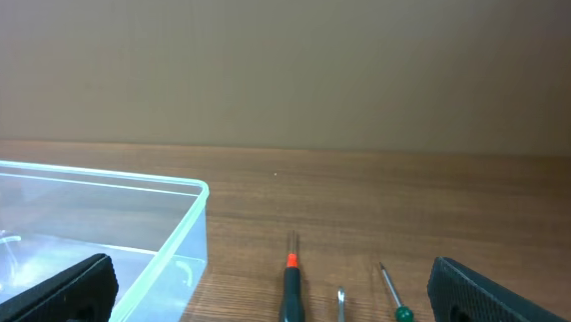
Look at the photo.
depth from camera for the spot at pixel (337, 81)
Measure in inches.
Roughly 22.5 inches.
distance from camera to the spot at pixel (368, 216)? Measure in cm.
It's 44.7 centimeters away.
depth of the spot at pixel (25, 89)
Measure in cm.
I'd estimate 63.5 centimeters.
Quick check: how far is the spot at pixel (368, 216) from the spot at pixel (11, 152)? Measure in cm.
About 69.5 centimeters apart.
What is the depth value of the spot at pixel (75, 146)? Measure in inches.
It's 25.6 inches away.
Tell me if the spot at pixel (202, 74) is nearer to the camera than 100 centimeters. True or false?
True
